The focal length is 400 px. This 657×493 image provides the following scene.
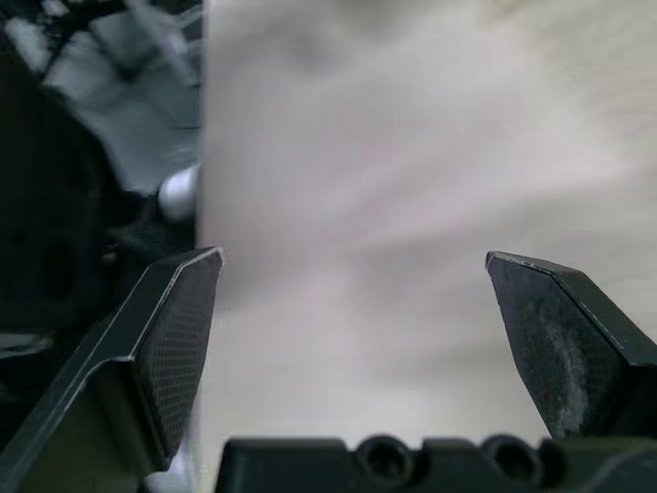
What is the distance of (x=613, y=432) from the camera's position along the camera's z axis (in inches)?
2.46

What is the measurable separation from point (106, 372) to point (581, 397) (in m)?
0.076

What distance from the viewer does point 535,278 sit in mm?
80

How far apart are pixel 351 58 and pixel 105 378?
0.241m

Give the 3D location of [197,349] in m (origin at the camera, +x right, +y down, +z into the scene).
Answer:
(-0.027, 0.022, 0.082)

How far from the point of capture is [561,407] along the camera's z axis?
7.2cm

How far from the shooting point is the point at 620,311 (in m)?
0.066

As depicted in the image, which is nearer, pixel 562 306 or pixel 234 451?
pixel 234 451

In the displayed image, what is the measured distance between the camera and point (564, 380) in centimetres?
7.1

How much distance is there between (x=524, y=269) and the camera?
0.278 feet

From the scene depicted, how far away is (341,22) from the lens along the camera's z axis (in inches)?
10.56

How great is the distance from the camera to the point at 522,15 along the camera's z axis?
22.3 cm

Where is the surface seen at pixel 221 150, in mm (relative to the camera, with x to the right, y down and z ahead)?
(-68, -60, 253)

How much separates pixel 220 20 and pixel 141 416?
329mm

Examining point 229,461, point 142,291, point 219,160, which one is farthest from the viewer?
point 219,160

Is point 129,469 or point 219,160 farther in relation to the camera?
point 219,160

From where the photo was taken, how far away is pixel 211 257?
0.094 metres

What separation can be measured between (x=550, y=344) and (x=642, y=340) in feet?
0.052

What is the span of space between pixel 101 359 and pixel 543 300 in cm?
7.8

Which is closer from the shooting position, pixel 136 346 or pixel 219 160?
pixel 136 346

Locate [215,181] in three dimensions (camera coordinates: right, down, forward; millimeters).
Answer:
(-69, -39, 244)

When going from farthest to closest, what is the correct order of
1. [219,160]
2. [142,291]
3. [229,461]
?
[219,160]
[142,291]
[229,461]
